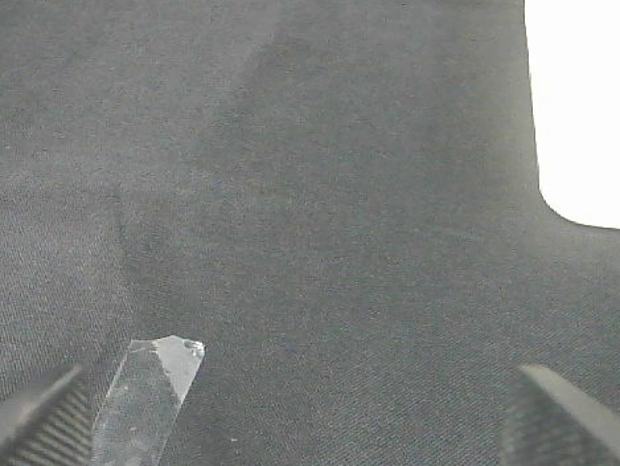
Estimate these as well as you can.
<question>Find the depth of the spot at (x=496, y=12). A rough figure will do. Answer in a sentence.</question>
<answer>It's 0.58 m away.</answer>
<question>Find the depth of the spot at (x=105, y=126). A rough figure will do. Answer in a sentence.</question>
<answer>It's 0.49 m away.</answer>
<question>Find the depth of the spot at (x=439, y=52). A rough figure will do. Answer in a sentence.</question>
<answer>It's 0.55 m away.</answer>
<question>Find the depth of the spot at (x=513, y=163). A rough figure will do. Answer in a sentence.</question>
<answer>It's 0.47 m away.</answer>
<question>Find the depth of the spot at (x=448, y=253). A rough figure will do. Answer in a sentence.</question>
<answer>It's 0.42 m away.</answer>
